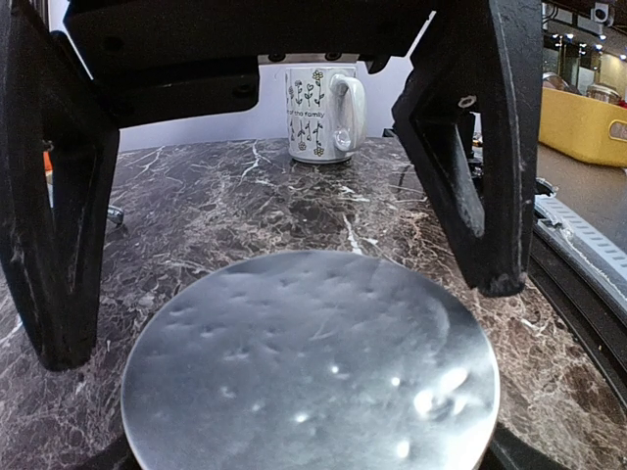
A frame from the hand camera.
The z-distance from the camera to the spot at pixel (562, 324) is 6 inches.
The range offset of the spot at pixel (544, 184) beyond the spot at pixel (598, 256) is 5 inches.
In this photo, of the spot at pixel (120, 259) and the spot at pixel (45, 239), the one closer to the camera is the spot at pixel (45, 239).
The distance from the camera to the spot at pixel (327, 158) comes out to 16 inches.
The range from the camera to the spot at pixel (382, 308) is 3 inches.
